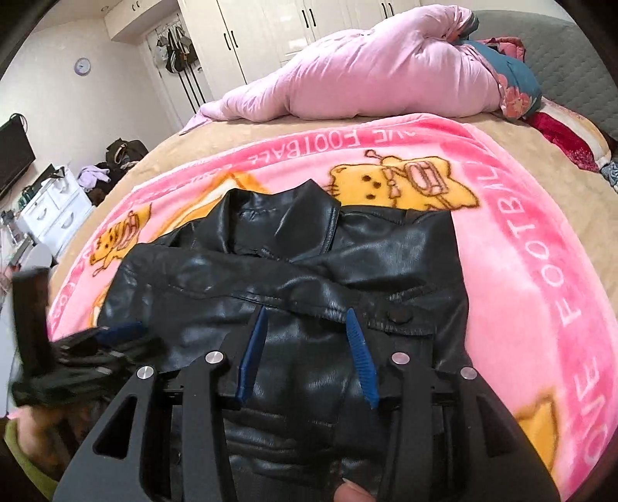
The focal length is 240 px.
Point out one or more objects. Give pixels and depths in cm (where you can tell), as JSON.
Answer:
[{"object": "pink quilt", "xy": [367, 81], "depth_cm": 46.6}, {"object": "fluffy fleece blanket", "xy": [522, 270]}, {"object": "matt snap button", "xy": [401, 317], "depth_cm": 13.7}]

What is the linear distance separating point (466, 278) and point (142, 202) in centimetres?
67.8

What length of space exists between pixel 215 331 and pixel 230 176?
0.355 meters

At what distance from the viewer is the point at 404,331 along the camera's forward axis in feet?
0.428

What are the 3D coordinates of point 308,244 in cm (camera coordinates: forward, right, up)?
(23.8, 0.1, 0.9)

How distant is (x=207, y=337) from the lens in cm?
17.6

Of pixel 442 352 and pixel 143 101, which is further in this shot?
pixel 143 101

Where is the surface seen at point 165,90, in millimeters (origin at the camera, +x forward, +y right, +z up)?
(2230, -1942, 2231)

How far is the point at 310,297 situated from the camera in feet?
0.538

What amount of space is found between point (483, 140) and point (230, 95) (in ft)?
3.260

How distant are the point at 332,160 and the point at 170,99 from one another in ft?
11.117

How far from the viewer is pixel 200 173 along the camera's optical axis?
0.512m

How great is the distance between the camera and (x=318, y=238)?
242 millimetres

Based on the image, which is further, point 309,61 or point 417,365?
point 309,61

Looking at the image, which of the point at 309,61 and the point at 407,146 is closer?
the point at 407,146

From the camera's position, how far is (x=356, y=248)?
196mm

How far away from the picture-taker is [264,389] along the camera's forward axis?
132mm

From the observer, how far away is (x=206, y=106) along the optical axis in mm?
1238
